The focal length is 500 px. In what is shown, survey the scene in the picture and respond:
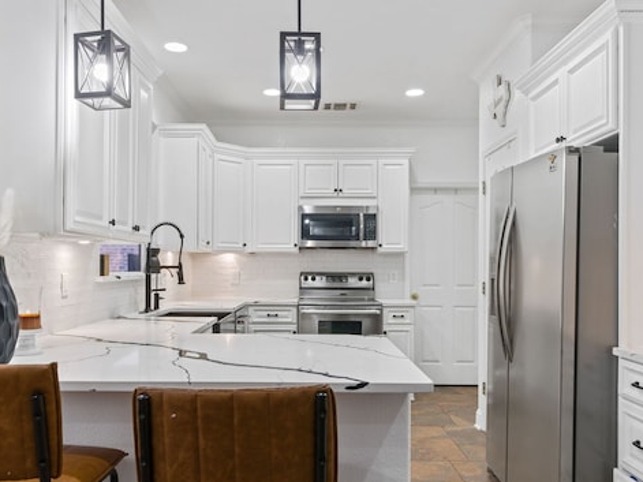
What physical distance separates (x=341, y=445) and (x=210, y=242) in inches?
131

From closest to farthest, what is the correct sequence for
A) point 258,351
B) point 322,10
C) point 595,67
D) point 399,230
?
1. point 258,351
2. point 595,67
3. point 322,10
4. point 399,230

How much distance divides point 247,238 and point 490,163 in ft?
7.83

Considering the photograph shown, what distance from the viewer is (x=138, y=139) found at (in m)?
2.74

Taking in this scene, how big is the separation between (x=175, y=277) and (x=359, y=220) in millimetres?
1890

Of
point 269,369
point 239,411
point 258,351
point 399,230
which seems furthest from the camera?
point 399,230

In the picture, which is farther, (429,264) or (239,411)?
(429,264)

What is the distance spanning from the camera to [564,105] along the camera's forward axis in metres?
2.72

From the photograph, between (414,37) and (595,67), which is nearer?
(595,67)

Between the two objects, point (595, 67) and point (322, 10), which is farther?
point (322, 10)

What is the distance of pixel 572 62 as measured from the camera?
2.62 meters

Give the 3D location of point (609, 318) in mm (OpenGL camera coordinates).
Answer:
(1272, -347, -2244)

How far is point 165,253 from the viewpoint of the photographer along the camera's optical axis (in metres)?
4.42

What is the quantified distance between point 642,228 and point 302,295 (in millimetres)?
3424

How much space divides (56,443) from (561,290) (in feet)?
6.80

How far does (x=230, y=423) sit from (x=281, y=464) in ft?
0.53

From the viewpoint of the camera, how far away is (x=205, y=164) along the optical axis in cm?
449

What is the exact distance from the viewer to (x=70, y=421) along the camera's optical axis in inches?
60.7

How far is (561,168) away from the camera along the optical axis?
7.55 ft

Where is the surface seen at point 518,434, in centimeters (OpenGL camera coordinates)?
(103, -102, -263)

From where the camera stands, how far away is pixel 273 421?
1103mm

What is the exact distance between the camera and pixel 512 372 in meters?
2.70

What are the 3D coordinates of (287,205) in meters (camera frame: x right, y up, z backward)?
(-0.35, 0.36, -5.08)
